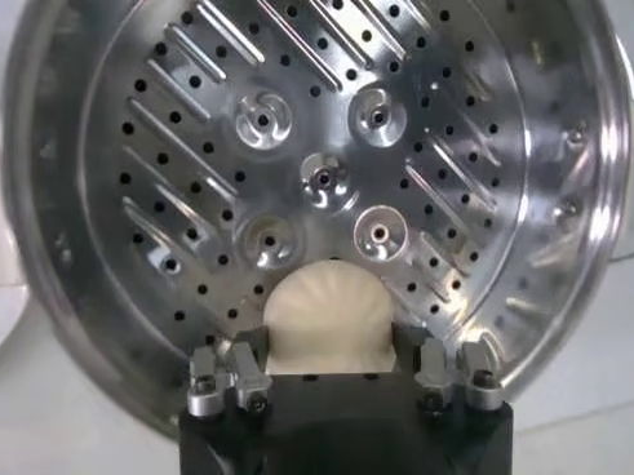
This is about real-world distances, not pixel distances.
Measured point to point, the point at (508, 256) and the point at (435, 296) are 57 mm apart.
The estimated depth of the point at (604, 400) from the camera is 538 mm.
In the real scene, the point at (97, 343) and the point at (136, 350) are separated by 46 mm, point to point.
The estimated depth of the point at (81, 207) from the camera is 239 mm.
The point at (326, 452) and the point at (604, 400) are 575 mm apart.
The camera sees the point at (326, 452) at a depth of 123 mm.
